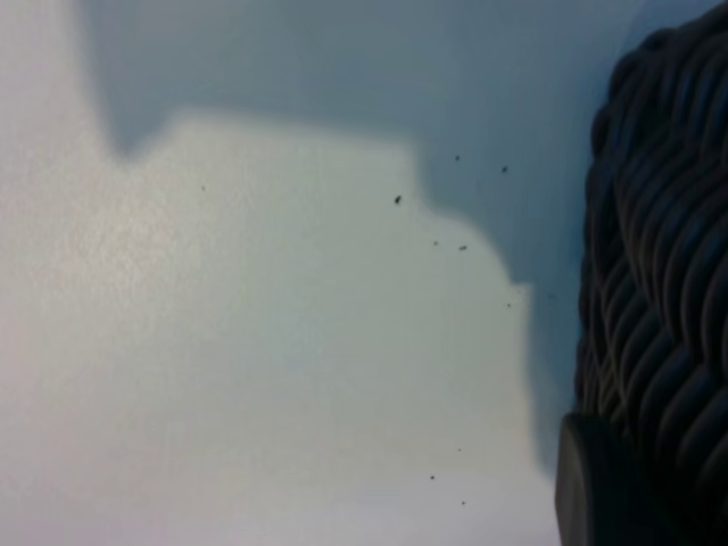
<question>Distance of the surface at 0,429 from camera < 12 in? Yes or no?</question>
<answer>yes</answer>
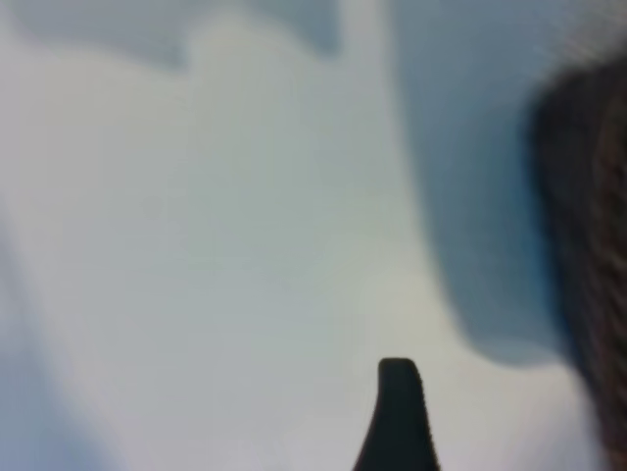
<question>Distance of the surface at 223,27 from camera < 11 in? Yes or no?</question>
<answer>yes</answer>
